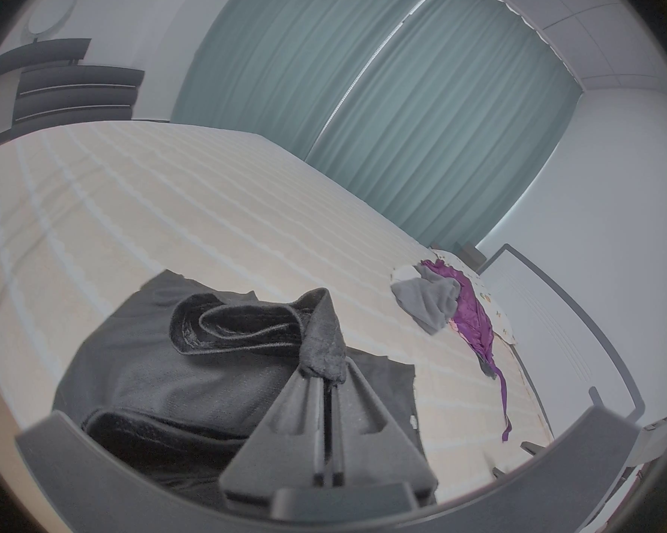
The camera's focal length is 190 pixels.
Query: What's the length of the vector from the surface at 469,270 to the surface at 191,366?
a) 2.90m b) 0.38m c) 0.74m d) 1.47m
Result: d
Query: So how far is the surface at 328,115 from the surface at 454,413?
a) 1.13m b) 0.71m c) 1.78m
Result: c
Query: If I'm looking through this camera, how far away is the surface at 328,115?
a) 8.92m b) 4.67m c) 2.44m d) 1.28m
Result: d
Query: I'm trying to tell which is farther from the camera, the surface at 365,90 or the surface at 454,413.
a) the surface at 454,413 b) the surface at 365,90
Result: b
Query: Which has the larger distance to the camera, the surface at 218,402 or the surface at 441,231?
a) the surface at 218,402 b) the surface at 441,231
Result: b
Query: how about the surface at 469,270, is it farther than 0.6m from the camera
a) Yes b) No
Result: a
Query: depth from camera for the surface at 191,366
a) 0.31m b) 0.13m c) 0.20m
Result: b
